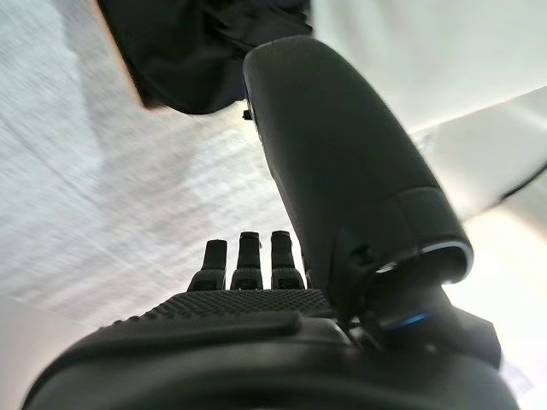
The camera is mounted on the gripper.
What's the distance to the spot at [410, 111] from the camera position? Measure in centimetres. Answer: Looks like 55.0 centimetres.
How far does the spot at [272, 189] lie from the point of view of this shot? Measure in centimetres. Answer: 128.0 centimetres, roughly.
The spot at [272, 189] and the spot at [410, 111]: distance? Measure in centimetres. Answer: They're about 79.5 centimetres apart.
